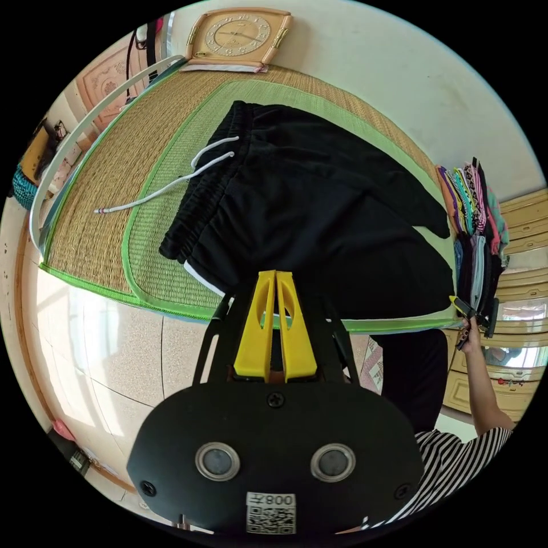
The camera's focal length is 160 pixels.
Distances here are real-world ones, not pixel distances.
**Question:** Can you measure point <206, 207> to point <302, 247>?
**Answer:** 16.5 cm

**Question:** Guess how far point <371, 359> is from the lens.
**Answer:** 97.6 cm

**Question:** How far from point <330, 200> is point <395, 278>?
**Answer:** 24.5 cm

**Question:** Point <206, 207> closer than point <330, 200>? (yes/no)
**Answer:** Yes

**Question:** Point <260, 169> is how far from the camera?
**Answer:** 25.0 cm

